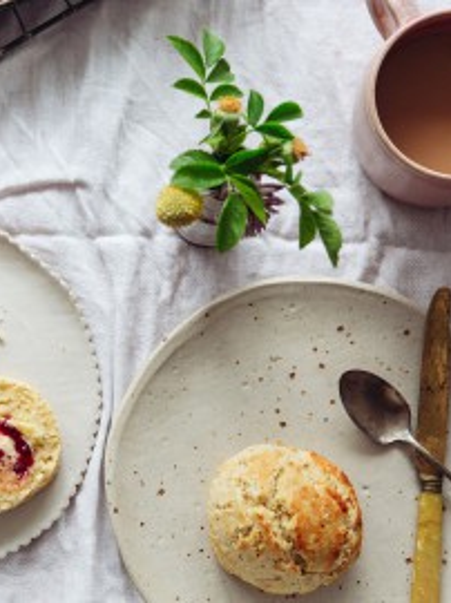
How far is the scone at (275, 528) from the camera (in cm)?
64.6
